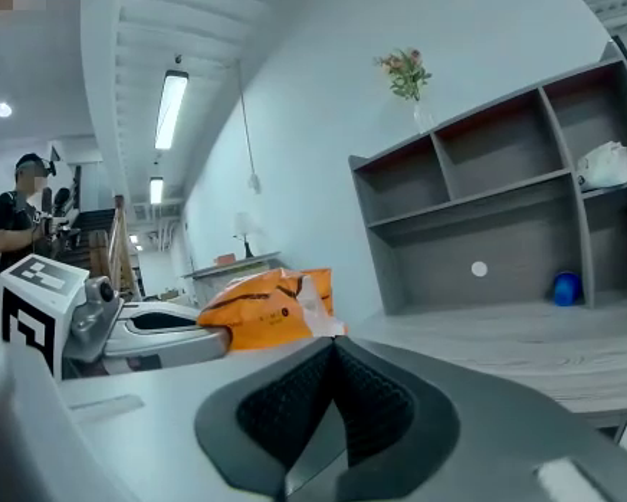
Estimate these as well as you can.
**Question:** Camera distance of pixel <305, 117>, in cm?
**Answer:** Around 94 cm.

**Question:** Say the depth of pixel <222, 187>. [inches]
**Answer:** Somewhere near 70 in.

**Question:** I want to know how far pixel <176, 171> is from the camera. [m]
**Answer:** Maybe 2.74 m.

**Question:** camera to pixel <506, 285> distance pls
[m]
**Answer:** Depth: 0.50 m.

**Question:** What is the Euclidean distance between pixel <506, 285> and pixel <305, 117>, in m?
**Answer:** Approximately 1.07 m.

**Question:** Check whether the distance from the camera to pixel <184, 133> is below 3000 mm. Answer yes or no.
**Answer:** Yes.

